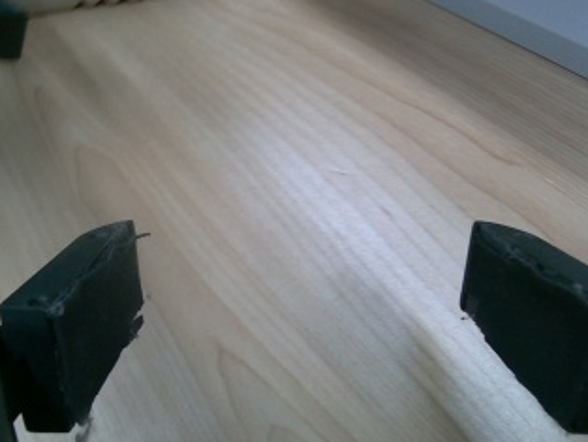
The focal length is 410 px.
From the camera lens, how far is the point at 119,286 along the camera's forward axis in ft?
0.259

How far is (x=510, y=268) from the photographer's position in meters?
0.080

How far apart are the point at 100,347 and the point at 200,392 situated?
75 millimetres

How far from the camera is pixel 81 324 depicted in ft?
0.217

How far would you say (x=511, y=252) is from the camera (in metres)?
0.080

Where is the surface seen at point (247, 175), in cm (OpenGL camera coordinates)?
(-2.0, 1.9, -17.3)

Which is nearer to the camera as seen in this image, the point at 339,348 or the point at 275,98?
the point at 339,348

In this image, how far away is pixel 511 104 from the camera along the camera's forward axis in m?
0.171

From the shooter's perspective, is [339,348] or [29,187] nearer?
[339,348]

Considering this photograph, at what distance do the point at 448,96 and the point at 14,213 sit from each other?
20.2cm

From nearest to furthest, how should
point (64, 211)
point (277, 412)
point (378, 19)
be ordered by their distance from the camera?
point (277, 412), point (64, 211), point (378, 19)

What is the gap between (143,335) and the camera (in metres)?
0.149

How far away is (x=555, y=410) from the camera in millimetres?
73

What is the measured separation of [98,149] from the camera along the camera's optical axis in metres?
0.192

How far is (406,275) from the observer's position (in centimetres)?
14.7

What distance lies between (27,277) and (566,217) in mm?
211

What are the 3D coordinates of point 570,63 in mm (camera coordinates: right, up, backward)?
(111, 64, -171)

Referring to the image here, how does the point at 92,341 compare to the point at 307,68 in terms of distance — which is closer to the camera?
the point at 92,341

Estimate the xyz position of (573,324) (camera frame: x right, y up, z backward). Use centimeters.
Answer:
(4.4, -1.6, -6.7)

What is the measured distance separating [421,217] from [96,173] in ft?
0.473

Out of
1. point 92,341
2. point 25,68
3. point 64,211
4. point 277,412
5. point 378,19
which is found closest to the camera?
point 92,341

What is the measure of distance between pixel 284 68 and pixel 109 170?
0.315ft

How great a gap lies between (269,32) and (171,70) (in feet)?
0.177
